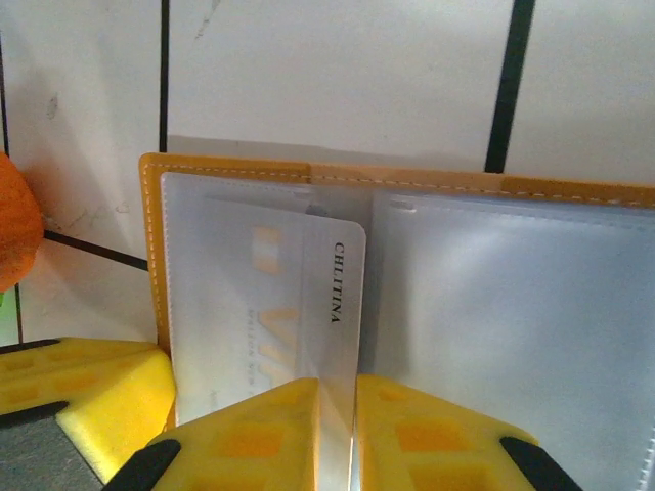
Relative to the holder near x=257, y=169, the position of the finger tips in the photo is lower.
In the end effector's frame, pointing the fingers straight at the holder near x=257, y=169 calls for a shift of 0.021m left and 0.043m up.
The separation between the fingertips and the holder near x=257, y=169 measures 0.062m.
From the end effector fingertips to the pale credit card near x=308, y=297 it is 0.025m.
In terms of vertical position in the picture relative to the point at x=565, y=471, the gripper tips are further up.
